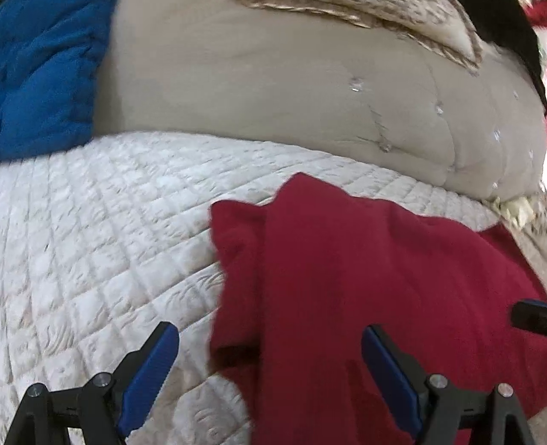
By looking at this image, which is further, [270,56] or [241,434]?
[270,56]

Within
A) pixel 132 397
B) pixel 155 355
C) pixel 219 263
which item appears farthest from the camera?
pixel 219 263

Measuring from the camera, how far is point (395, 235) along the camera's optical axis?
0.211 meters

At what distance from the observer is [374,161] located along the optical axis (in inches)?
17.11

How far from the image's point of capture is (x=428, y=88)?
35.2 cm

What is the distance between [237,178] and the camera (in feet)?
0.976

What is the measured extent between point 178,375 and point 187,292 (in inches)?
2.40

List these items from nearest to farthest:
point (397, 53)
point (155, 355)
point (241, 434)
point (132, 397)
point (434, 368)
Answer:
point (132, 397) < point (155, 355) < point (241, 434) < point (434, 368) < point (397, 53)

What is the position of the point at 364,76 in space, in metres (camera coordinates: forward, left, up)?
(0.361, -0.147, 0.241)

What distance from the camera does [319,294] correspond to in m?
0.147

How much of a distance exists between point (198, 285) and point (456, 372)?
192 mm

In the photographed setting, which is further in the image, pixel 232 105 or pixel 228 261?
pixel 232 105

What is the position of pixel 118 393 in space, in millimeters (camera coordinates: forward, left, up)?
(56, 47, -50)

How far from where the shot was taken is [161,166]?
29.8cm

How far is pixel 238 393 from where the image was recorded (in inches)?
4.76

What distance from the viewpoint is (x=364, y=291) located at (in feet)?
0.510

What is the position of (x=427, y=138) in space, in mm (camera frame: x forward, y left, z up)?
(394, -275, 158)

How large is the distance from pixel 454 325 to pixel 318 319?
0.106 meters

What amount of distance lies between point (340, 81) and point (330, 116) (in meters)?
0.063

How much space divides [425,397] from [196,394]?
0.116 meters

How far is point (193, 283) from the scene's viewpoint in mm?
178

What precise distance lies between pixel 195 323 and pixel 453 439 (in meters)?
0.153

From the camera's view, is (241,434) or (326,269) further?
(326,269)
